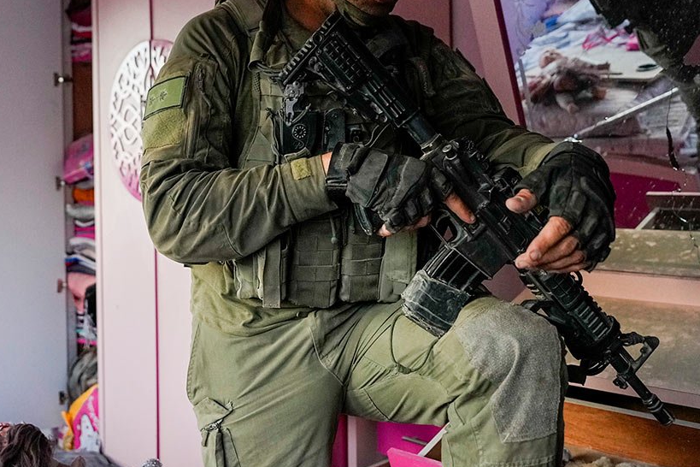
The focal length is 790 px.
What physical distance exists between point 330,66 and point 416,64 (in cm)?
24

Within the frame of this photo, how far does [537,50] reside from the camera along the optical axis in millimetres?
2049

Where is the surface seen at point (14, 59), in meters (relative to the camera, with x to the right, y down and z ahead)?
(-1.48, -0.76, 3.27)

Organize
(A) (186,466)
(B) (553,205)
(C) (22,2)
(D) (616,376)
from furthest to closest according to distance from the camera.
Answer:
(C) (22,2) > (A) (186,466) > (D) (616,376) > (B) (553,205)

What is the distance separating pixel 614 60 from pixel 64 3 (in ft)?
8.26

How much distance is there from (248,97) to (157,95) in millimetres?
168

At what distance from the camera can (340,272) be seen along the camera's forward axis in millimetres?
1374

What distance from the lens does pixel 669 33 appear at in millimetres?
1828

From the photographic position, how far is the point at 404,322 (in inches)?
52.5

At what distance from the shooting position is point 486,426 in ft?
3.86

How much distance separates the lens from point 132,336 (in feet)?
9.38

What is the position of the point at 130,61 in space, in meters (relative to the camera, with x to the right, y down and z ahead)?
(-0.80, -0.63, 2.76)

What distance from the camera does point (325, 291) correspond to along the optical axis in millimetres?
1367

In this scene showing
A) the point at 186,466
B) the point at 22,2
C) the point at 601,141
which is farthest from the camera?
the point at 22,2

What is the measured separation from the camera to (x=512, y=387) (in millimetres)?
1168

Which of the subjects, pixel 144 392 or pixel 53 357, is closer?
pixel 144 392

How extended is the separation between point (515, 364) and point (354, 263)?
328 mm

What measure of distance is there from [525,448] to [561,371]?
0.12m

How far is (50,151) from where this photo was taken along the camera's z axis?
3437 mm

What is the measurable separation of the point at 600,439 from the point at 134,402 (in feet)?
5.51

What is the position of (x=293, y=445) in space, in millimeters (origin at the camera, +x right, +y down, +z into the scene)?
(-99, 355, 1367)

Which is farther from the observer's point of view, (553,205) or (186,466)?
(186,466)

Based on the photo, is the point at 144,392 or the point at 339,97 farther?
the point at 144,392
